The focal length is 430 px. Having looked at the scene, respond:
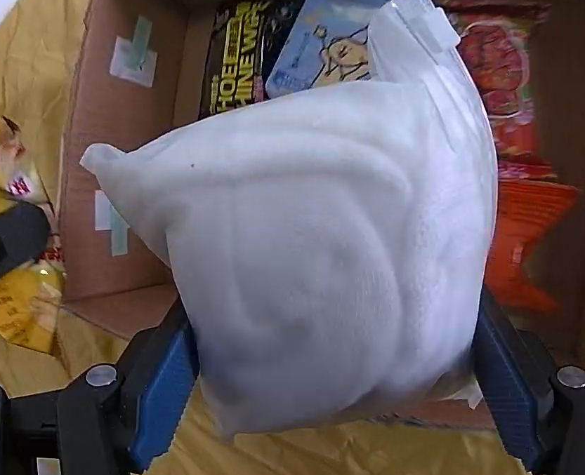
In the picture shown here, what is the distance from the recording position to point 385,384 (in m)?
0.085

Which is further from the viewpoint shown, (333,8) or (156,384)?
(333,8)

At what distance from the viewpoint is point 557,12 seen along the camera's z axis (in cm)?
20.4

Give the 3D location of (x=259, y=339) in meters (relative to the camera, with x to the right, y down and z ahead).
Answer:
(-0.007, 0.022, 0.090)

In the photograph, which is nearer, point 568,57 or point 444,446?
point 568,57

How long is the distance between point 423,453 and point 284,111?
10.64 inches

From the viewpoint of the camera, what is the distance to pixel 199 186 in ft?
0.304

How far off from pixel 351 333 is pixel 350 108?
0.152ft

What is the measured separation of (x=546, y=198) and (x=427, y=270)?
0.158m

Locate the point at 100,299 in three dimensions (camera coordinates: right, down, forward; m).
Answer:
(-0.135, 0.047, 0.286)

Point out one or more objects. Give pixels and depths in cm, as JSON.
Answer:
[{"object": "white soft pack", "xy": [316, 255], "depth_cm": 8.3}]

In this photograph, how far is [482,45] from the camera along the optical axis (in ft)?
0.673

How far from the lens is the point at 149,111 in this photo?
1.027 ft

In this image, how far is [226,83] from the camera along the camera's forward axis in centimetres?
28.5

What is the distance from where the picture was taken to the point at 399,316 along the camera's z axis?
0.080 m

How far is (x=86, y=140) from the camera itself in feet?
0.876

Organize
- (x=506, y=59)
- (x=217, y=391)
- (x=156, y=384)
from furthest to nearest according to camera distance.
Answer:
1. (x=506, y=59)
2. (x=217, y=391)
3. (x=156, y=384)

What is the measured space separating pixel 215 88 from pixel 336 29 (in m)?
0.098
